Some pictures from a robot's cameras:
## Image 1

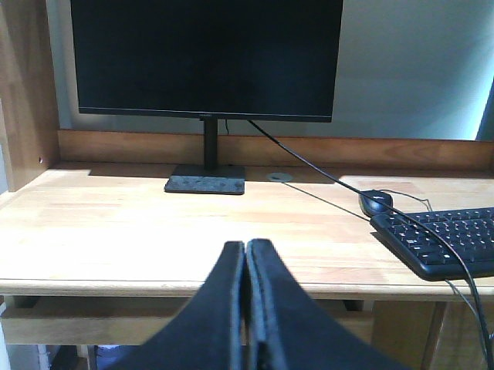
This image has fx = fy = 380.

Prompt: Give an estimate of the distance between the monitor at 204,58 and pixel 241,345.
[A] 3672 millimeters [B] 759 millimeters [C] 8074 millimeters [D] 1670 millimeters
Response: [B]

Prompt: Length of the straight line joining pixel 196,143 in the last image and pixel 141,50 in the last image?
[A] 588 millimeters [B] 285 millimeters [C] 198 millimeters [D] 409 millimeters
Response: [B]

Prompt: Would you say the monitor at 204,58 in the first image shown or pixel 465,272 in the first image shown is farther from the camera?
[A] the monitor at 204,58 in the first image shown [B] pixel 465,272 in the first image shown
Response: [A]

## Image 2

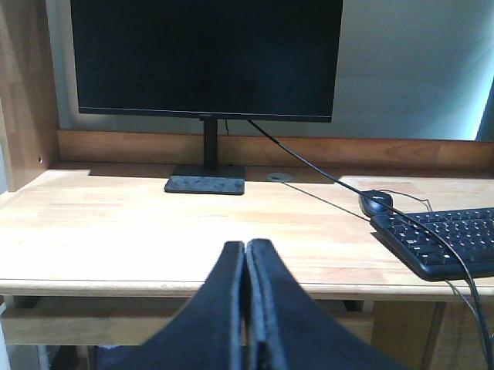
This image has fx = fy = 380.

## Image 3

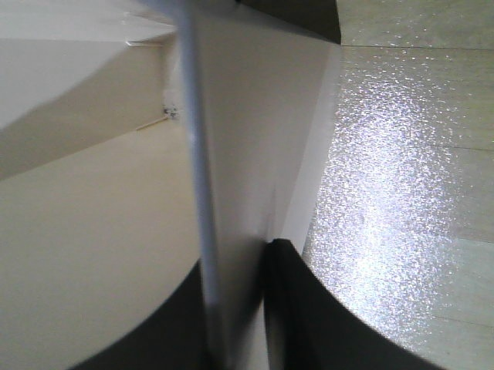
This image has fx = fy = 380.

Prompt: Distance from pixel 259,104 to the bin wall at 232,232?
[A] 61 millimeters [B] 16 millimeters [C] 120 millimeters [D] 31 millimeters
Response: [D]

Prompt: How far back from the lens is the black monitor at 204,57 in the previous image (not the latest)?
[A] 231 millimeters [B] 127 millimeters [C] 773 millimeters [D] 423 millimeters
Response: [C]

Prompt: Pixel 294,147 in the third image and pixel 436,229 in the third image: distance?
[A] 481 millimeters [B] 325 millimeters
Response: [A]

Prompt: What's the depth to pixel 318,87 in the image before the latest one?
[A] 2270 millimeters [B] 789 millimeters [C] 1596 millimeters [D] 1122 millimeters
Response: [B]

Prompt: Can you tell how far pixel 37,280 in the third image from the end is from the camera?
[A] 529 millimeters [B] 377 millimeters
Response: [A]

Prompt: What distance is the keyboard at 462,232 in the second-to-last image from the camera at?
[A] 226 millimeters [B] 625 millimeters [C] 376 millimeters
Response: [B]

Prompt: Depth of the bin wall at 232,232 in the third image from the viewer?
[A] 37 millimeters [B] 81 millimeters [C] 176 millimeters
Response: [B]

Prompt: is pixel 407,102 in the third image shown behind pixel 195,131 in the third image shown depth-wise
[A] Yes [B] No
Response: [A]

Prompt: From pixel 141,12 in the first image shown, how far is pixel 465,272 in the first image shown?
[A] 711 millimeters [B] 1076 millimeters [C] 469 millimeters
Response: [A]

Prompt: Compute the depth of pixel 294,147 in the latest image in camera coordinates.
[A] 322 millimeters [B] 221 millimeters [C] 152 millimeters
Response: [C]

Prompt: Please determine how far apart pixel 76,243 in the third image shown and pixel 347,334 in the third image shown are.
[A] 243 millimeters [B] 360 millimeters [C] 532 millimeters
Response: [A]

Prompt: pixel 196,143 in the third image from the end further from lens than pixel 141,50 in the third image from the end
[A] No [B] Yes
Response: [B]

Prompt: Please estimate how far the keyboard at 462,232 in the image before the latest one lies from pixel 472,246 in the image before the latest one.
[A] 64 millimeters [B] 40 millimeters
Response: [B]

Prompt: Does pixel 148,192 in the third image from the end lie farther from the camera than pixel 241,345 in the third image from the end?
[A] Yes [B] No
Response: [A]

